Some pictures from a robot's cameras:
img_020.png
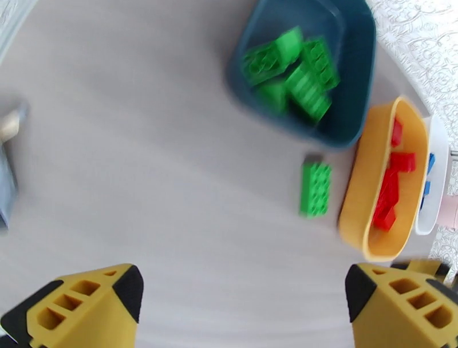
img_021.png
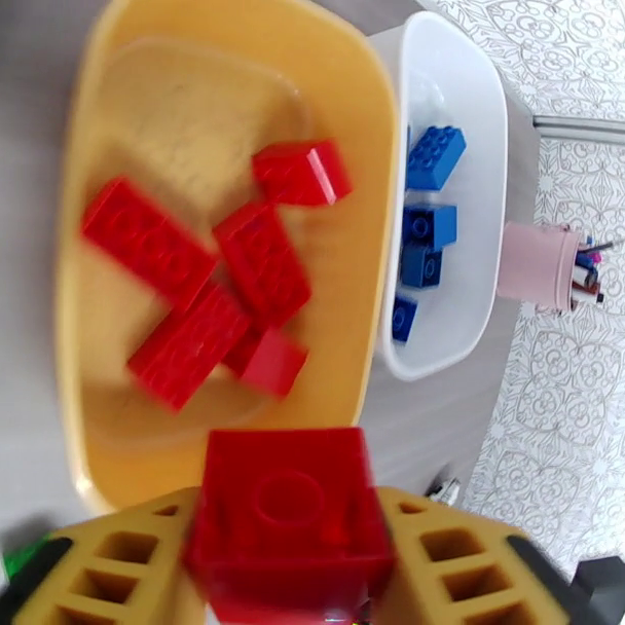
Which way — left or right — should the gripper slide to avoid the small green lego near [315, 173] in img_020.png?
Left.
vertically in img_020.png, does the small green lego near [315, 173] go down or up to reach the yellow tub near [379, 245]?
Down.
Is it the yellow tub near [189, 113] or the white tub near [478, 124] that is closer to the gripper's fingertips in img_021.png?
The yellow tub.
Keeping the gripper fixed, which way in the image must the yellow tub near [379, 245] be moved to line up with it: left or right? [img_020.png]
Left.
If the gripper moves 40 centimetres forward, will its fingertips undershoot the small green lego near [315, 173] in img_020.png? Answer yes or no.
No.
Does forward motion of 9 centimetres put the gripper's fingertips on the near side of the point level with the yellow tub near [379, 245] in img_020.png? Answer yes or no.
Yes.
